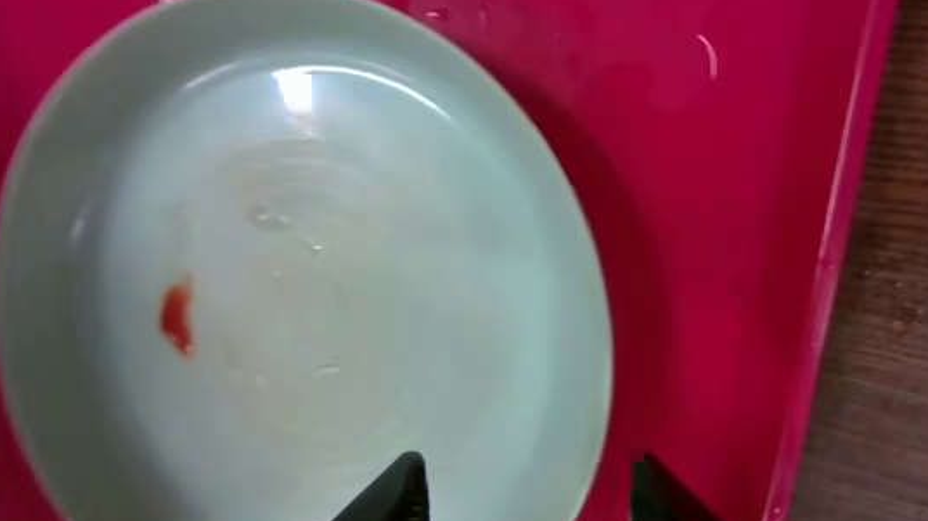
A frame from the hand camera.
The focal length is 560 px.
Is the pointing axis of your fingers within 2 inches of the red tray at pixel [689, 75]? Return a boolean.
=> False
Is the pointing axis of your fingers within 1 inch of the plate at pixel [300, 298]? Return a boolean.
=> False
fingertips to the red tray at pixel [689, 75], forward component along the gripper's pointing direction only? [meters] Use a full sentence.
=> In the pointing direction, the distance still to close between the jaws and the red tray at pixel [689, 75] is 0.077 meters.
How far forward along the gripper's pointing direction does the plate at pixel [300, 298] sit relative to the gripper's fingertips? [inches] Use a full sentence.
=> The remaining forward travel before the fingers are even with the plate at pixel [300, 298] is 3.0 inches.
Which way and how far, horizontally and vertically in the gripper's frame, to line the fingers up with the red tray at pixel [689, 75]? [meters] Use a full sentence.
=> In the tool frame, pointing the fingers straight at the red tray at pixel [689, 75] calls for a shift of 0.040 meters to the right and 0.058 meters up.
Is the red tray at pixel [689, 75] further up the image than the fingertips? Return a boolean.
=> True.
